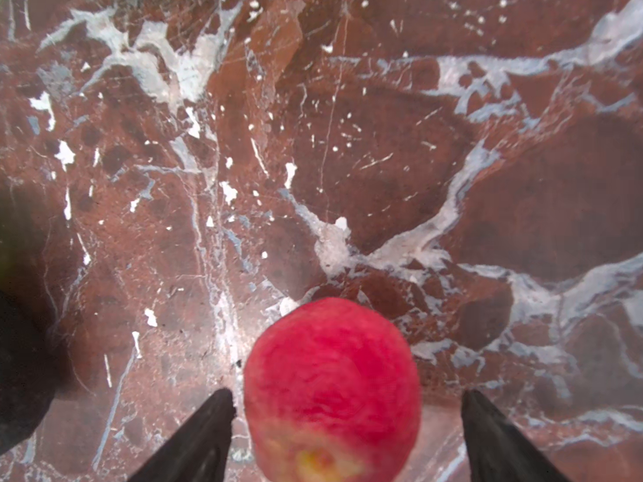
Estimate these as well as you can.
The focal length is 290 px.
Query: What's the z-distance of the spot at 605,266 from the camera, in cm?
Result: 10.4 centimeters
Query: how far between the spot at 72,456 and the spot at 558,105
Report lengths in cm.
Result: 26.8 centimeters
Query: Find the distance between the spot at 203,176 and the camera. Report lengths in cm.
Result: 13.4 centimeters
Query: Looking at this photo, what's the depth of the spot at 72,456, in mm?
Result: 163 millimeters
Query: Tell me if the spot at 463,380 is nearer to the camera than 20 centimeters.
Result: yes
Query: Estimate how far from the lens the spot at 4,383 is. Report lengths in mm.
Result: 130 millimeters
